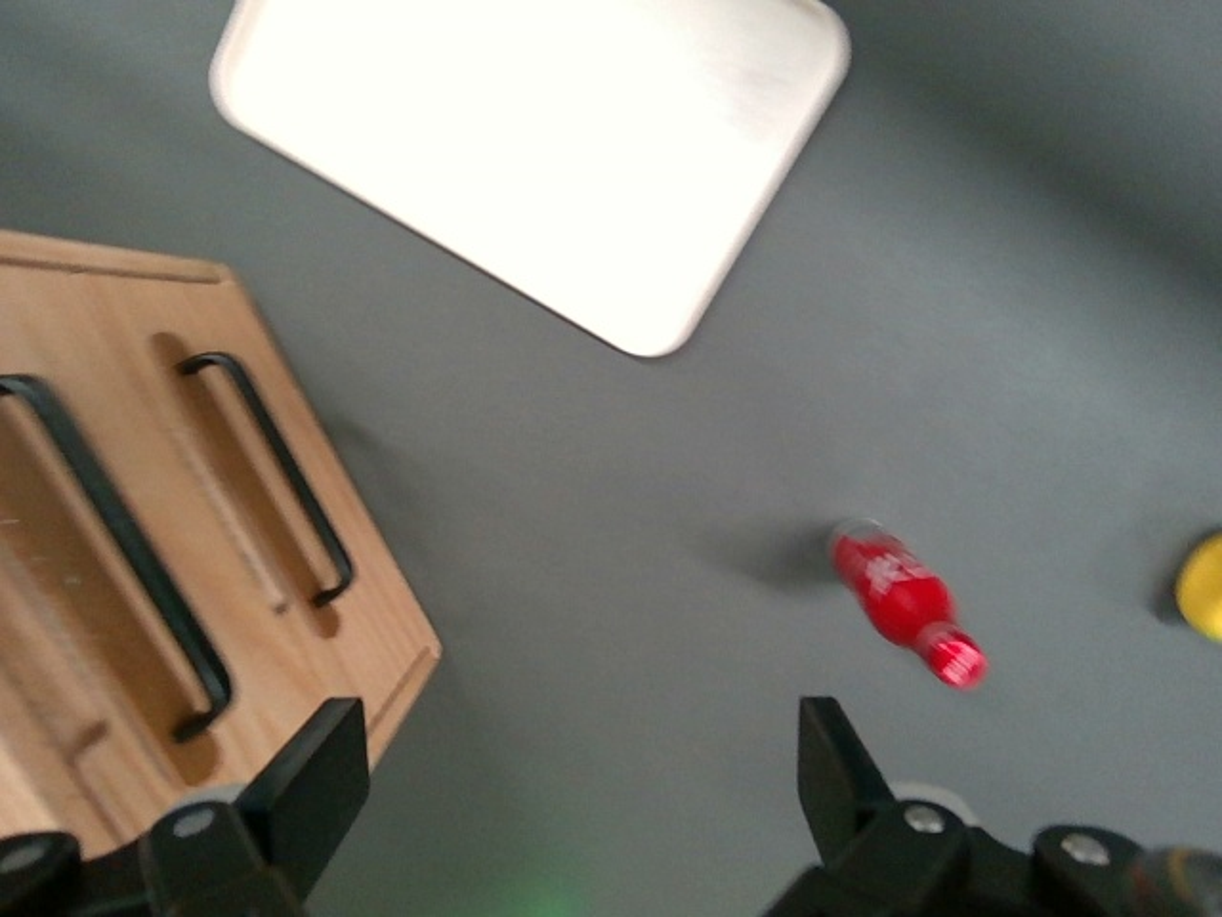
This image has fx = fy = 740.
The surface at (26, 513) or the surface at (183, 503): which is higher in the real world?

the surface at (26, 513)

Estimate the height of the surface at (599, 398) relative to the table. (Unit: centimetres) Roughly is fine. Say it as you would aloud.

zero centimetres

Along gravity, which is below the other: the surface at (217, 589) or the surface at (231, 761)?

the surface at (217, 589)

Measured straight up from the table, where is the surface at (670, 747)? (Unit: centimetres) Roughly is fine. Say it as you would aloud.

zero centimetres

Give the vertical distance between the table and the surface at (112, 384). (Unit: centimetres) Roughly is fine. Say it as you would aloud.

nineteen centimetres

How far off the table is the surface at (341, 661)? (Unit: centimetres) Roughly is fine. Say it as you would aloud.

fourteen centimetres

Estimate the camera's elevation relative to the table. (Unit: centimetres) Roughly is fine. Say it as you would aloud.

fifty-six centimetres

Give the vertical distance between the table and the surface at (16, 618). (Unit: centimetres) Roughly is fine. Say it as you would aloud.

thirty-one centimetres

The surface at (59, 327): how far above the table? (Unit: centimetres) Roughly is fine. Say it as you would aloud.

twenty centimetres

